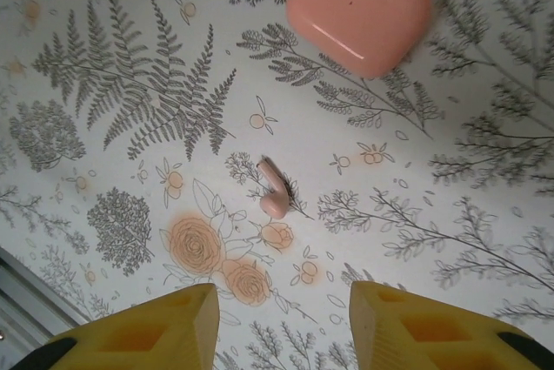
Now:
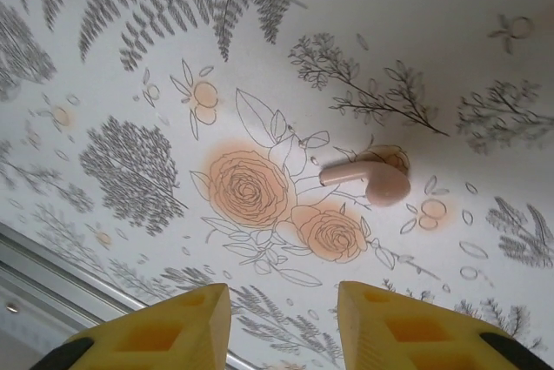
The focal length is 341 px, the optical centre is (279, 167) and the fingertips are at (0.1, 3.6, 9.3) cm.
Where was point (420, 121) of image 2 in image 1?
[297, 209]
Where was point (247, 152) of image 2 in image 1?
[197, 219]
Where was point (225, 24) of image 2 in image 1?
[191, 140]
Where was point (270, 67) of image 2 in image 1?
[214, 168]
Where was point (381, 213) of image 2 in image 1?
[278, 269]
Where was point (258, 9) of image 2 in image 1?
[210, 134]
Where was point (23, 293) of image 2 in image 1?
[13, 323]
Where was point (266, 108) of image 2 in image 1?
[210, 192]
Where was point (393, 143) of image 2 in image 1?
[283, 221]
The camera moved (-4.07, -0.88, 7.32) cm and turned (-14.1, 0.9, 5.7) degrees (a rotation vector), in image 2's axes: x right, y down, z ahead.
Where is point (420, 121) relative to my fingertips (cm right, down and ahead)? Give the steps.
In image 1: (297, 209)
Lens distortion: small
With the camera's turn undone = (297, 209) rotated by (14.1, -0.9, -5.7) degrees = (292, 123)
Parallax in x = 292 - 420 = -128 px
Pixels from centre = 292 - 279 = 13 px
Depth = (focal length × move right - pixels from centre × move ahead) / parallax = (341 × (-4.07) - 13 × 7.32) / (-128) = (-1387.87 - 95.16) / (-128) = -1483.03 / (-128) = 11.6 cm
Right of the camera = (x - centre x) × depth / focal length = (420 - 279) × 11.6 / 341 = 4.8 cm
Down from the camera = (y - centre y) × depth / focal length = (121 - 167) × 11.6 / 341 = -1.6 cm
Offset = (right, down, depth) - fingertips = (4.8, -1.6, 11.6) - (0.1, 3.6, 9.3) = (4.7, -5.2, 2.3) cm
Is that point where the fingertips would close? no
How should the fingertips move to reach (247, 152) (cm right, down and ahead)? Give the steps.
In image 1: (197, 219)
Lens distortion: small
With the camera's turn undone = (197, 219) rotated by (14.1, -0.9, -5.7) degrees = (194, 143)
Parallax in x = 194 - 247 = -53 px
Pixels from centre = 194 - 279 = -85 px
Depth = (focal length × move right - pixels from centre × move ahead) / parallax = (341 × (-4.07) - (-85) × 7.32) / (-53) = (-1387.87 - (-622.2)) / (-53) = -765.67 / (-53) = 14.4 cm
Right of the camera = (x - centre x) × depth / focal length = (247 - 279) × 14.4 / 341 = -1.4 cm
Down from the camera = (y - centre y) × depth / focal length = (152 - 167) × 14.4 / 341 = -0.6 cm
Offset = (right, down, depth) - fingertips = (-1.4, -0.6, 14.4) - (0.1, 3.6, 9.3) = (-1.5, -4.2, 5.1) cm
Is that point where the fingertips would close? no
